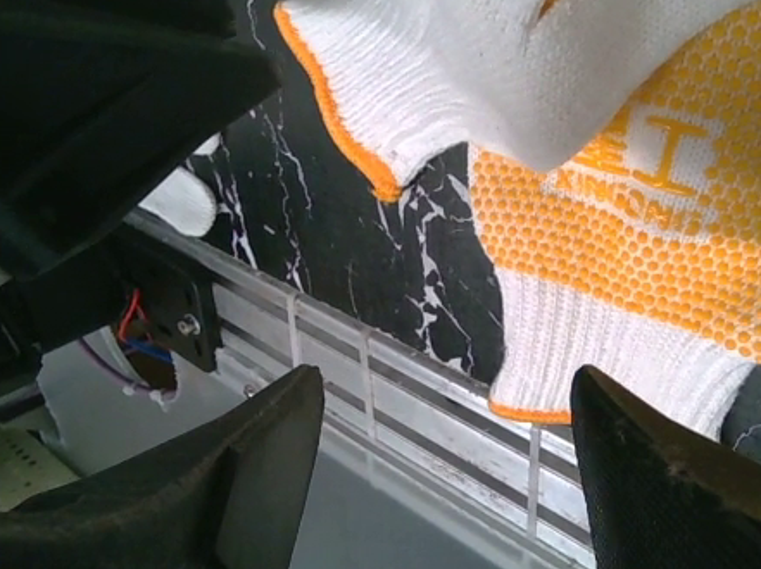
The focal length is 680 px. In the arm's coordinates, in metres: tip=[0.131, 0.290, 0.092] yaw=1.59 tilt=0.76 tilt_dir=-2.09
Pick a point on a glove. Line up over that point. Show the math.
Glove: pixel (746, 211)
Spot straight below the gripper: (599, 271)
Offset right in the image ≈ 0.036 m
Offset up in the image ≈ 0.026 m
Image right, in the arm's axes = (cos(yaw), sin(yaw)) = (cos(1.59), sin(1.59)) = (-0.019, 1.000)
Image up, in the arm's axes = (-sin(yaw), cos(yaw)) = (-1.000, -0.019)
Move = offset right × image right + offset up × image up = 0.036 × (-0.019, 1.000) + 0.026 × (-1.000, -0.019) = (-0.027, 0.036) m
Goal = tip + move = (0.131, 0.290) + (-0.027, 0.036) = (0.104, 0.326) m
Distance to move = √((-0.027)² + 0.036²) = 0.045 m
Already lined up (within 0.02 m)? 0.045 ≥ 0.02, so no
